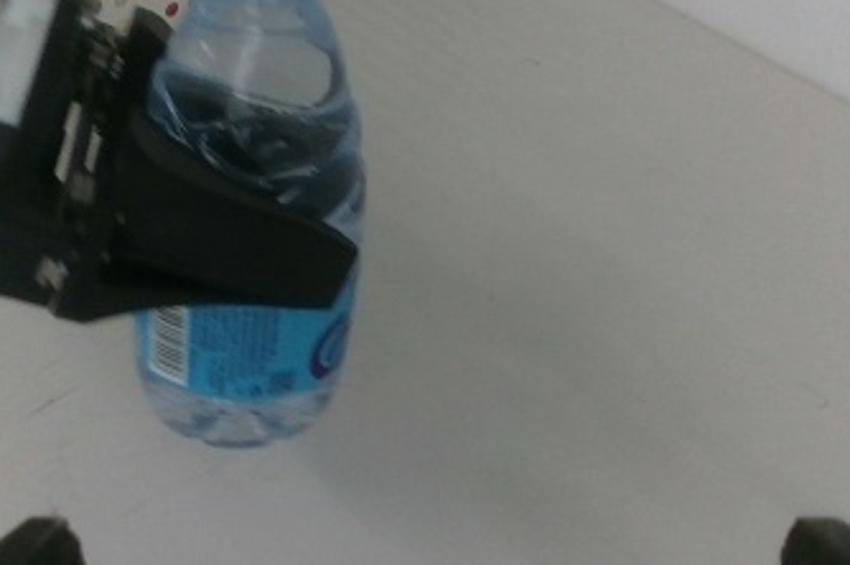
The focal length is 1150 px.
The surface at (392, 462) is 0.0cm above the table.
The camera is 34.8cm above the table.
